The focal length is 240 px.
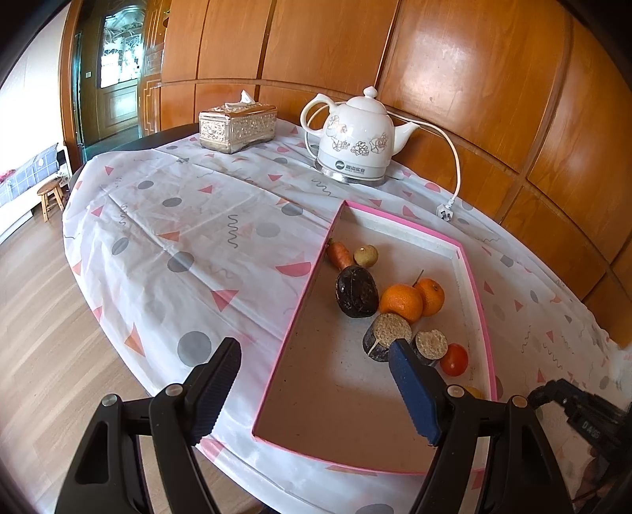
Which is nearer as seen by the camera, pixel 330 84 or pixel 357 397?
pixel 357 397

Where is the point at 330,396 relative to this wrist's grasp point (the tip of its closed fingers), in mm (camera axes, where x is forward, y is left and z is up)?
(34, -13, -55)

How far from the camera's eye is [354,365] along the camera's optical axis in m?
0.185

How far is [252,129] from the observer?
479 mm

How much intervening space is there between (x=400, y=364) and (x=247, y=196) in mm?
321

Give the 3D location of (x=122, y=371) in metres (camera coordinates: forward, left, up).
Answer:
(0.169, 0.188, -0.094)

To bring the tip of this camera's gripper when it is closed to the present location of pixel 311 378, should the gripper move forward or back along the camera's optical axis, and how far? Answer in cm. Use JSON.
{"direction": "forward", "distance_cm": 4.1}

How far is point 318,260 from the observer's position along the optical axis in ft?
0.742

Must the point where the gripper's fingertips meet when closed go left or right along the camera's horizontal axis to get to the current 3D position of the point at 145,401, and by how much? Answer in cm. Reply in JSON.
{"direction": "left", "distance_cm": 6.0}

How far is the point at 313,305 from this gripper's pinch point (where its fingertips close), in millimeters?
91

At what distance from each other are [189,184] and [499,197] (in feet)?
2.072

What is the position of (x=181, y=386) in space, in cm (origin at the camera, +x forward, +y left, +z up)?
(7.0, 4.7, -3.9)

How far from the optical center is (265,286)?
229mm

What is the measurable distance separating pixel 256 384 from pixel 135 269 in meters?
0.178

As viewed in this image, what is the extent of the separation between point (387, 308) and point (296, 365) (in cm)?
9.0

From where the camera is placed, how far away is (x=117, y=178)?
339mm

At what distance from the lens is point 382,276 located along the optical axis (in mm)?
265

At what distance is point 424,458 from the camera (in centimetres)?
13.3

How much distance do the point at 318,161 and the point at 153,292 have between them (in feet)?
1.311

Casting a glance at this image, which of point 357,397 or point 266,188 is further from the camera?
point 266,188

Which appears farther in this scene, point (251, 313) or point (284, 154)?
point (284, 154)

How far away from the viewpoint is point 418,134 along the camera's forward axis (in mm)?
446

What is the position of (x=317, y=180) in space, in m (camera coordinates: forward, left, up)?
(0.411, -0.007, 0.167)

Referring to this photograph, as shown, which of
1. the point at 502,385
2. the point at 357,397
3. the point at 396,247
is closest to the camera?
the point at 357,397

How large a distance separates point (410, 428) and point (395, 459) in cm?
2.9

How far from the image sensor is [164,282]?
0.207m

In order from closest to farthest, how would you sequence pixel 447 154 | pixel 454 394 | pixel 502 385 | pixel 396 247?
pixel 454 394 < pixel 502 385 < pixel 396 247 < pixel 447 154
